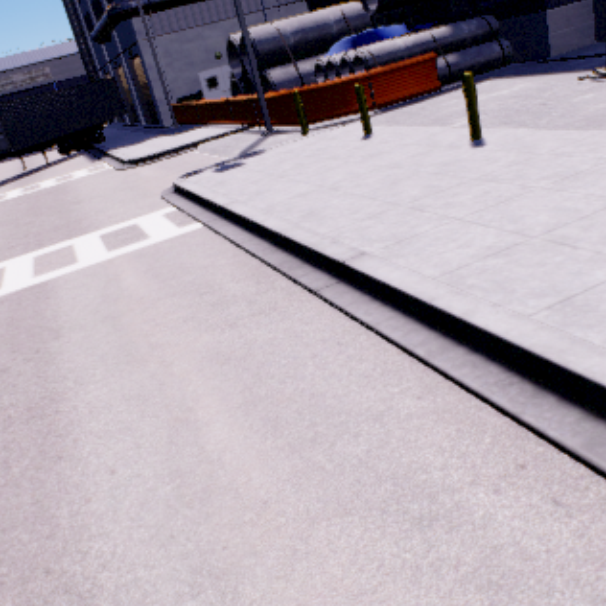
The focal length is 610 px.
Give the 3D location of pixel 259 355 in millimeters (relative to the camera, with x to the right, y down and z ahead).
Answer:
(-433, 498, 5971)

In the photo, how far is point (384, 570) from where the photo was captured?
3.35 metres

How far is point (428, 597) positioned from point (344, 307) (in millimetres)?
3527

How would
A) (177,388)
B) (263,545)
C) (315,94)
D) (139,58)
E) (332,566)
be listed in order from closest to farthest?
1. (332,566)
2. (263,545)
3. (177,388)
4. (315,94)
5. (139,58)

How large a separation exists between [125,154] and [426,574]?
25.0m

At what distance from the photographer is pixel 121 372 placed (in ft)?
20.8

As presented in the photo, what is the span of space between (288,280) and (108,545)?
13.9 ft

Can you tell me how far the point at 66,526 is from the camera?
168 inches

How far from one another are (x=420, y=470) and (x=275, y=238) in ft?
18.2

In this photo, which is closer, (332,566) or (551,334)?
(332,566)

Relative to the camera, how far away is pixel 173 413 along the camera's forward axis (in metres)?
5.35

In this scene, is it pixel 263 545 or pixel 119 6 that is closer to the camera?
pixel 263 545

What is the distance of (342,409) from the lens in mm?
4812

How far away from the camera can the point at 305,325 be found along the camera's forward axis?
20.9 ft

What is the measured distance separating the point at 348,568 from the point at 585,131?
29.1ft

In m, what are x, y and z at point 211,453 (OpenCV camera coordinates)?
(-0.70, 1.13, 4.67)

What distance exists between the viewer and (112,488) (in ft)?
14.9

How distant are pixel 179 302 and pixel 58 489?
3540mm

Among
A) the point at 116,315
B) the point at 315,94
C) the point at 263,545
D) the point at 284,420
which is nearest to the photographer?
the point at 263,545

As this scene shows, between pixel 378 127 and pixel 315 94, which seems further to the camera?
pixel 315 94

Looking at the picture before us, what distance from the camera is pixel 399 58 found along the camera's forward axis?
68.6 ft

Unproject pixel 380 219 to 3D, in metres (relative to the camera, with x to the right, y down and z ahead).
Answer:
(1.02, -1.13, 8.20)

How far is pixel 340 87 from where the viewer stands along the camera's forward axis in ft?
63.2
